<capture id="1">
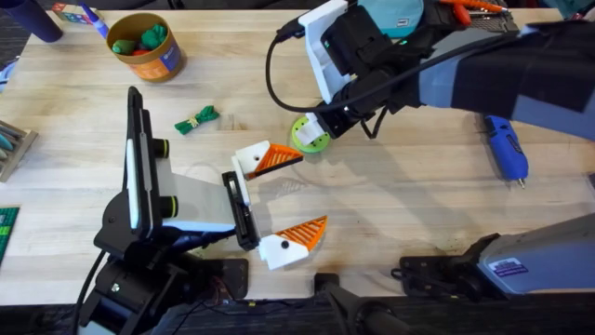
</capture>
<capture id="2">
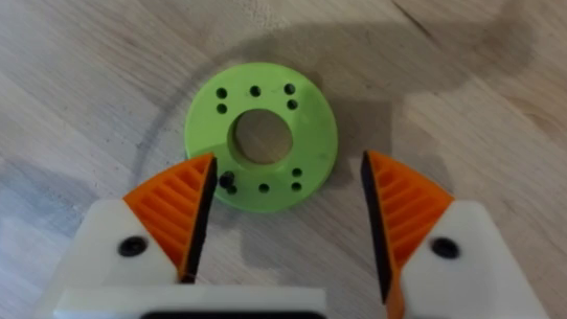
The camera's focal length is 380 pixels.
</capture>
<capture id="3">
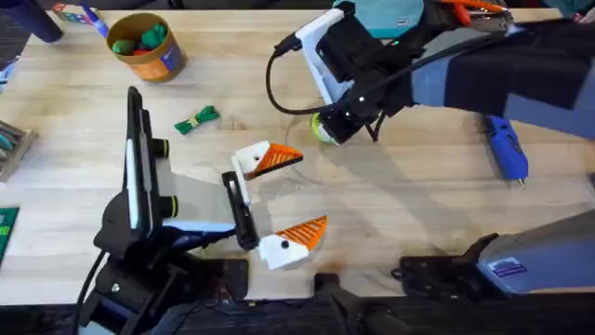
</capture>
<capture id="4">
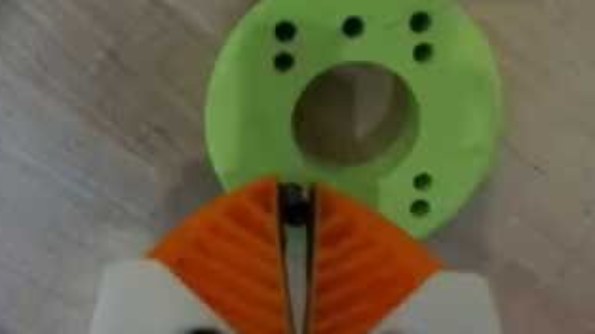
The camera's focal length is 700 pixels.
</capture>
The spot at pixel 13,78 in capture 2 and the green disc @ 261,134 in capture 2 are six inches apart.
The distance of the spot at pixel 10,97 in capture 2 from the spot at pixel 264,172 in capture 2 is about seven inches.
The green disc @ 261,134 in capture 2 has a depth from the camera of nine inches.
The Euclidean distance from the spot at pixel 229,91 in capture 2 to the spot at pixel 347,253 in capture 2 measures five inches.
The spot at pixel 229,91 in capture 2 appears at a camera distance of eight inches.
